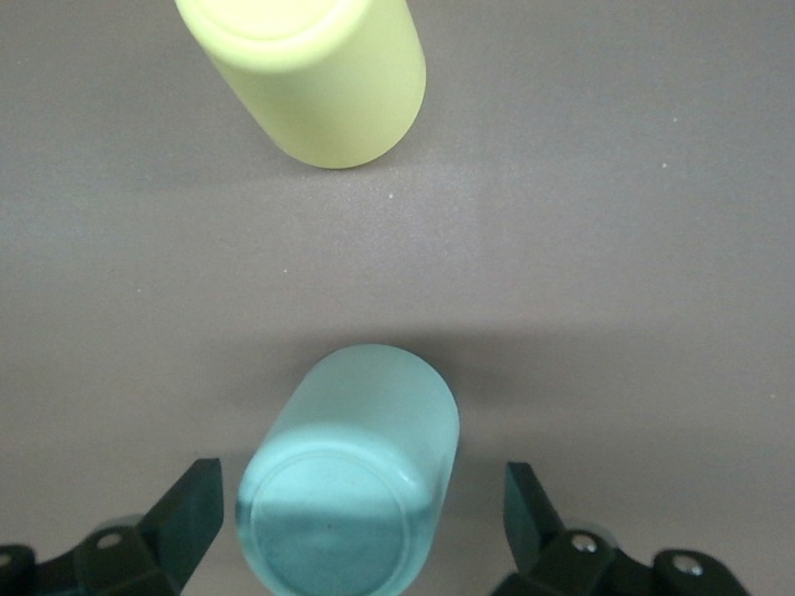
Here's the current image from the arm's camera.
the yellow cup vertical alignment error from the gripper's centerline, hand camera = 5 inches up.
